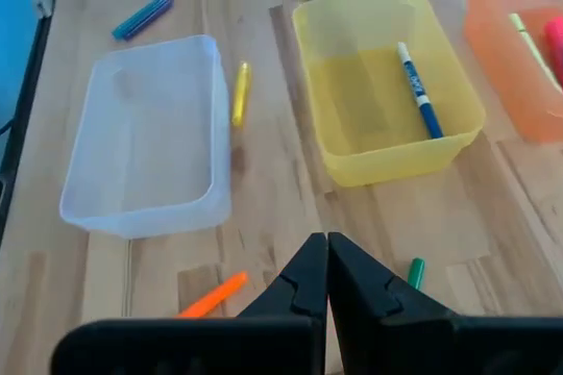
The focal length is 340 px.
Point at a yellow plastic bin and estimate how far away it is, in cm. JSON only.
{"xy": [359, 156], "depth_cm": 24.9}
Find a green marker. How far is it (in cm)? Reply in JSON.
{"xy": [417, 270], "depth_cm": 26.2}
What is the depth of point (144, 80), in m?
0.37
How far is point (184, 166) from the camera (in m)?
0.34
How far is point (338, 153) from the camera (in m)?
0.33
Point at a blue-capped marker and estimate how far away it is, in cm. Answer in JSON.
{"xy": [414, 79], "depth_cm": 34.0}
